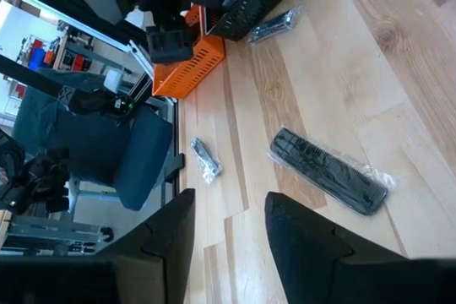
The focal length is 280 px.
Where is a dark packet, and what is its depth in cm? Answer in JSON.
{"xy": [331, 172], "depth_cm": 23.9}
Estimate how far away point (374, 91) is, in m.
0.229
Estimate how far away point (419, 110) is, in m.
0.199
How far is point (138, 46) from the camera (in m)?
0.543
